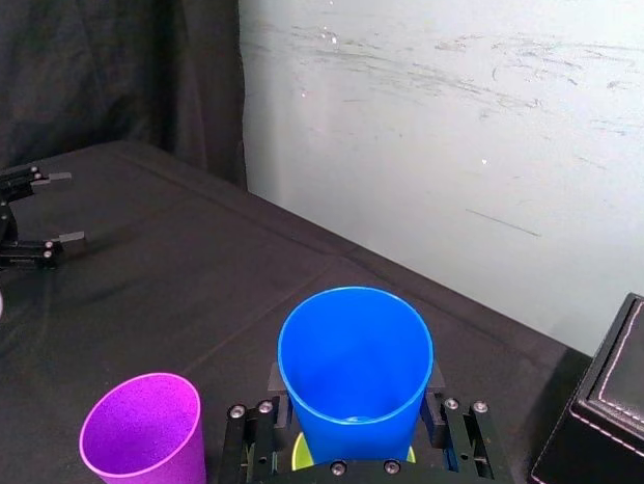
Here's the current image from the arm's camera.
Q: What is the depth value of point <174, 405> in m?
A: Around 0.266 m.
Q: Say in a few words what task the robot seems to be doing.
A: stacking or nesting cups
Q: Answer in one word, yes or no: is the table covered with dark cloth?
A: Yes
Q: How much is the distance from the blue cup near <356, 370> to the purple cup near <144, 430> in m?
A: 0.166 m
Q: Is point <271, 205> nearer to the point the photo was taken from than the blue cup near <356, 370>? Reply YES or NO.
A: NO.
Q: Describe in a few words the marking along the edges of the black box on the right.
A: light, pinkish-white stitching
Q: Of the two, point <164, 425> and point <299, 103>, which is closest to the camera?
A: Looks like point <164, 425>.
